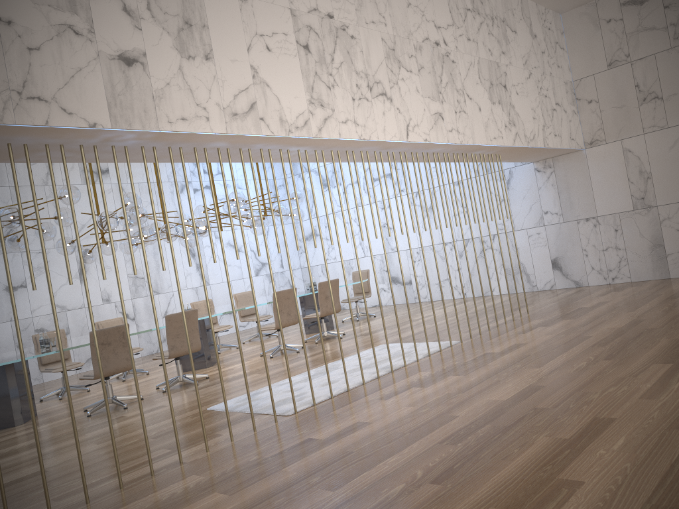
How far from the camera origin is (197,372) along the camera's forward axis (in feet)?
29.4

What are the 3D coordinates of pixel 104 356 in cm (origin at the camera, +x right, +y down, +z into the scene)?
(-281, 123, 704)

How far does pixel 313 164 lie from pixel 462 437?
12.1 m

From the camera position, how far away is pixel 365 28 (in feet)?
21.0

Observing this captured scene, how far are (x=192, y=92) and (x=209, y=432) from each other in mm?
2923

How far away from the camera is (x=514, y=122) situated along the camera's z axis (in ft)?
28.7

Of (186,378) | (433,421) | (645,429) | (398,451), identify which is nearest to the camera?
(645,429)

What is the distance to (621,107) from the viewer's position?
33.5 ft

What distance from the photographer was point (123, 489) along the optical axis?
4.10 metres

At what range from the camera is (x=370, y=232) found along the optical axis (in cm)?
1435

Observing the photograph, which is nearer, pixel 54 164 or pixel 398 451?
pixel 398 451

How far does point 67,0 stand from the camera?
402cm

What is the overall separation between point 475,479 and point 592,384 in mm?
1889

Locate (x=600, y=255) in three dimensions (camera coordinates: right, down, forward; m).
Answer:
(4.76, 0.02, 10.73)

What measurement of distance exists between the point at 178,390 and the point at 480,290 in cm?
707

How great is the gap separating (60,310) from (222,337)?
3.58 metres

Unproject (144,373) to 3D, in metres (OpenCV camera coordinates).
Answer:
(-3.28, 2.00, 9.87)

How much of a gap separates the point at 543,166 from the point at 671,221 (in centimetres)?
244

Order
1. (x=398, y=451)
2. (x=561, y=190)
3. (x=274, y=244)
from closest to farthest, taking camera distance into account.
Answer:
(x=398, y=451), (x=561, y=190), (x=274, y=244)

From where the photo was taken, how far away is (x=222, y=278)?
1425 cm

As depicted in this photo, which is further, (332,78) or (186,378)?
(186,378)

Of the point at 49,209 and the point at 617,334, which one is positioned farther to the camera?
the point at 49,209

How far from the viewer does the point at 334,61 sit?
19.6 feet
